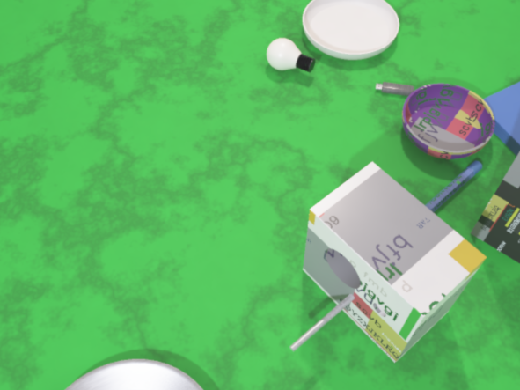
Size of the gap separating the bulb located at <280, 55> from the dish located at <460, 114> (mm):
111 mm
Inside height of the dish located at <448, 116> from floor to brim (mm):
21 mm
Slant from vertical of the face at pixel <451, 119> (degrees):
90 degrees
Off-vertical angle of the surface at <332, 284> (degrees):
0 degrees
